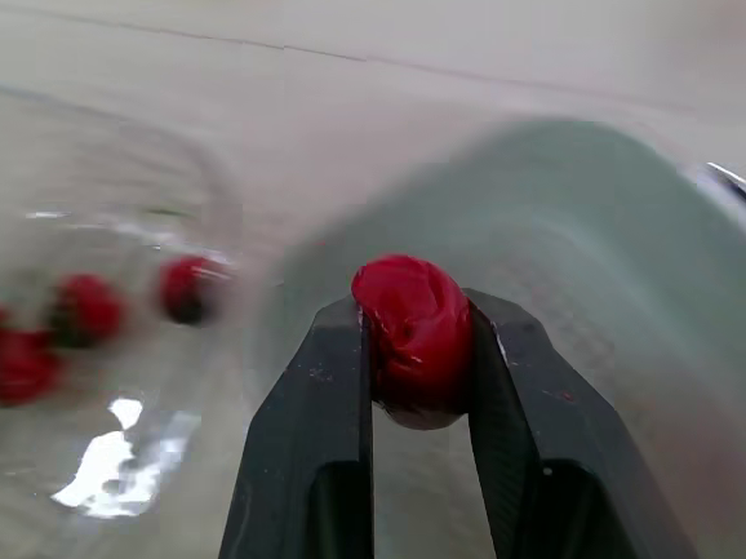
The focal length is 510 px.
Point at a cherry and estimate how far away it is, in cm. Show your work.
Position in the image: (412, 336)
Edges: (402, 254), (437, 429)
Apparent size = sqrt((437 - 402)**2 + (429 - 254)**2) = 178 px
Actual size ~ 3.0 cm
Depth = focal length * actual size / apparent size = 510 * 3.0 / 178 = 8.6 cm
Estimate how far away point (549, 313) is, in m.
0.207
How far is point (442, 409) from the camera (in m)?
0.082
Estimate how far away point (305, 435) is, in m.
0.061
